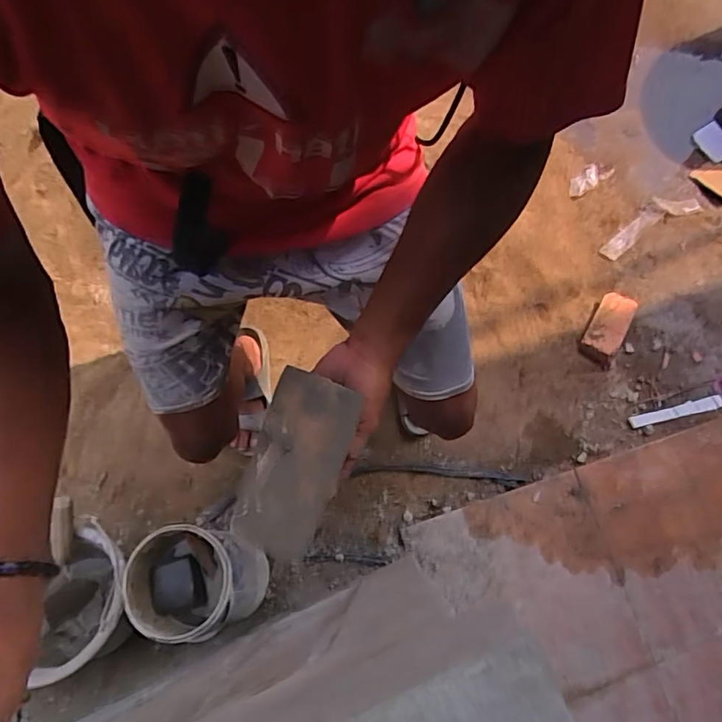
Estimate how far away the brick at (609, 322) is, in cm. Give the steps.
Edge pixels: (622, 295), (592, 357)
Real size ~ 15.5 cm
Size in the image = sqrt((622 - 592)**2 + (357 - 295)**2) = 69 px
Focal length ~ 540 px
Depth = focal length * real size / size in the image = 540 * 15.5 / 69 = 121.3 cm
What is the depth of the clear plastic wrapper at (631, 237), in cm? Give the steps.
Edge pixels: (604, 258), (654, 210)
Real size ~ 17.5 cm
Size in the image = sqrt((654 - 604)**2 + (258 - 210)**2) = 69 px
Depth = focal length * real size / size in the image = 540 * 17.5 / 69 = 137.0 cm
